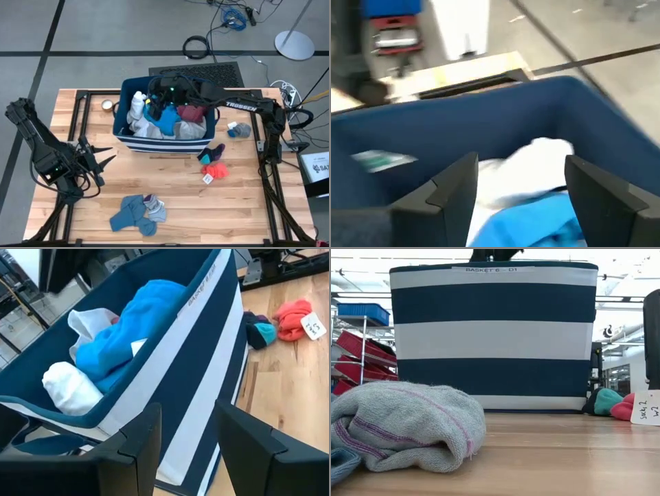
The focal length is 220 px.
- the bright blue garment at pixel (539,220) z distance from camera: 0.182 m
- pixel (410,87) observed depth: 0.595 m
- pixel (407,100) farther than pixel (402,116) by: 0.339 m
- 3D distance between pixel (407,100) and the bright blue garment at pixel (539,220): 0.470 m
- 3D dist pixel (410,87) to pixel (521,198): 0.481 m
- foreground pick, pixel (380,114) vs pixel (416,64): Pixel (380,114)
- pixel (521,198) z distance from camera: 0.223 m
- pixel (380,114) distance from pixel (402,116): 0.019 m
